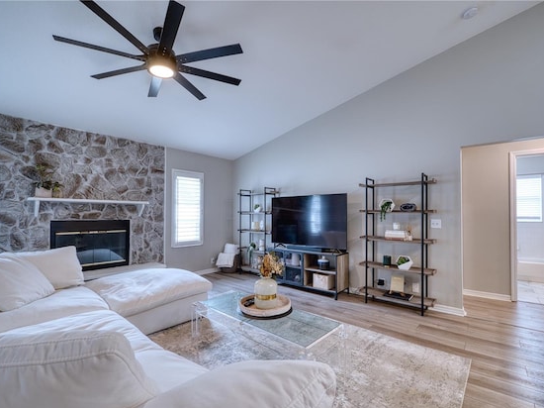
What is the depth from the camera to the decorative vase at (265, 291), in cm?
230.9
